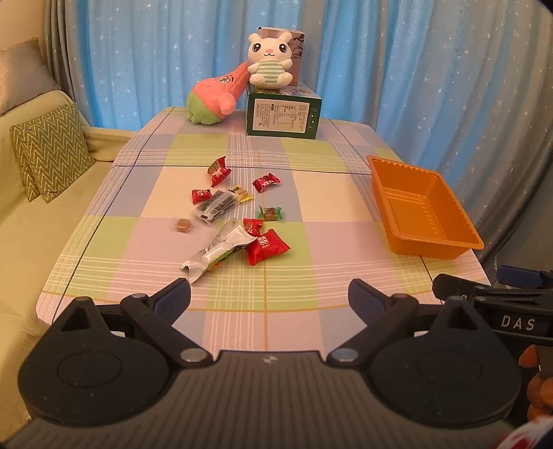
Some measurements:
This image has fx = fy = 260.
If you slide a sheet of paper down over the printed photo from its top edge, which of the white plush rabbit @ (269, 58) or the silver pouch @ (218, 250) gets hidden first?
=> The white plush rabbit.
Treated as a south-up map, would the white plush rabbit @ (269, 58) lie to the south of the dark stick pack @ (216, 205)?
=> Yes.
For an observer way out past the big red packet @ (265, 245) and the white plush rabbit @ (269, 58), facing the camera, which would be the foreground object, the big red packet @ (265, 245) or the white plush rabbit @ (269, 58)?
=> The white plush rabbit.
